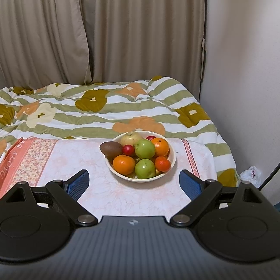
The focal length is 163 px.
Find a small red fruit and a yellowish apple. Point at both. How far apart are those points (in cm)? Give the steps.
Small red fruit: pixel (129, 150), depth ≈ 42.1 cm
Yellowish apple: pixel (131, 138), depth ≈ 45.2 cm
Offset across the image ≈ 3.2 cm
Depth offset = 45.2 - 42.1 = 3.1 cm
Total distance = √(offset across the image² + depth offset²) = √(3.2² + 3.1²) = 4.5 cm
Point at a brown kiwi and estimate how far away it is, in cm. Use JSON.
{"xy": [112, 148], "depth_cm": 42.5}
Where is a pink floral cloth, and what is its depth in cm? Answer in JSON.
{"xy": [96, 186], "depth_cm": 40.0}
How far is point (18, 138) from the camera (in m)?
0.87
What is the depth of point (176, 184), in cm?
40.0
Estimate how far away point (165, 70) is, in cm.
142.4
